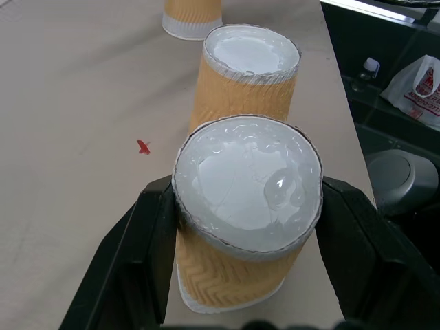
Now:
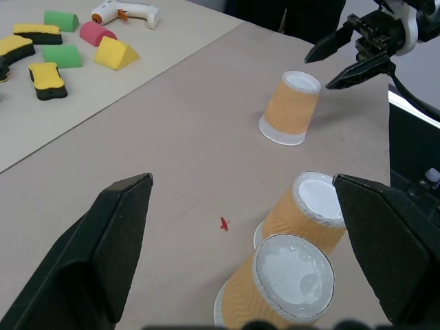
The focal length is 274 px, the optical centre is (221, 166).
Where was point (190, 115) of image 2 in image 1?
[69, 35]
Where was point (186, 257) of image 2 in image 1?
[98, 202]
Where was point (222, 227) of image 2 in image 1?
[141, 151]
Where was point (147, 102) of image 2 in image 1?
out of view
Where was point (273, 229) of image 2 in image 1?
[199, 123]
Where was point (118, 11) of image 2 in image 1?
out of view
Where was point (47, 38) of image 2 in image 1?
out of view
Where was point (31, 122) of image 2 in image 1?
out of view
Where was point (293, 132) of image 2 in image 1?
[206, 20]
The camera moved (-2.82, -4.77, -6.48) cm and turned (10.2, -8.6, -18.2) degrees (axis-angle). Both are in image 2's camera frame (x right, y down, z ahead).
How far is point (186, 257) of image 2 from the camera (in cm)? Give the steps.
Match in image 1: (98, 202)
Lens distortion: small
Corrected for the turn = (98, 202) rotated by (-10.2, 8.6, 18.2) degrees = (129, 216)
Parallax in x = 129 - 186 = -57 px
Pixels from centre = 129 - 221 = -92 px
Depth = (focal length · move right - pixels from centre · move ahead) / parallax = (274 · (-2.82) - (-92) · (-6.48)) / (-57) = (-772.68 - 596.16) / (-57) = -1368.84 / (-57) = 24.0 cm
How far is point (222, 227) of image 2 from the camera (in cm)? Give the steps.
Match in image 1: (141, 151)
Lens distortion: small
Corrected for the turn = (141, 151) rotated by (-10.2, 8.6, 18.2) degrees = (184, 182)
Parallax in y = 182 - 227 = -45 px
Pixels from centre = 182 - 166 = 16 px
Depth = (focal length · move down - pixels from centre · move ahead) / parallax = (274 · (-4.77) - 16 · (-6.48)) / (-45) = (-1306.98 - (-103.68)) / (-45) = -1203.3 / (-45) = 26.7 cm
